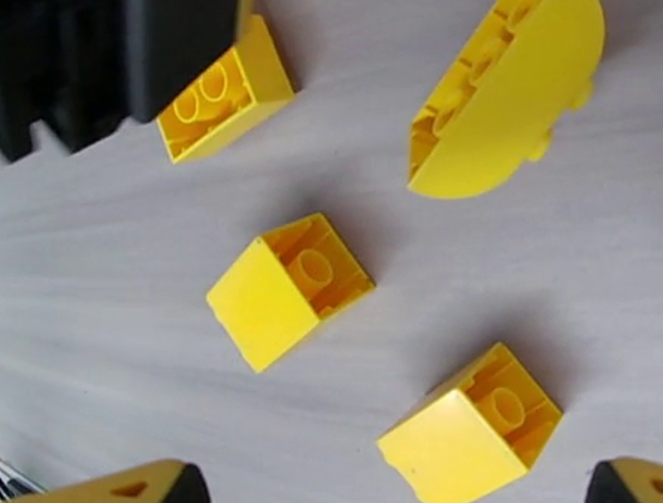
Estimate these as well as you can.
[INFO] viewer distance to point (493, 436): 15.8 cm
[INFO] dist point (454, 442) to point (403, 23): 12.0 cm
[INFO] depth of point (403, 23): 17.5 cm
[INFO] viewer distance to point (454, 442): 16.6 cm
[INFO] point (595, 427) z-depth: 17.4 cm
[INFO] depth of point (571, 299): 16.8 cm
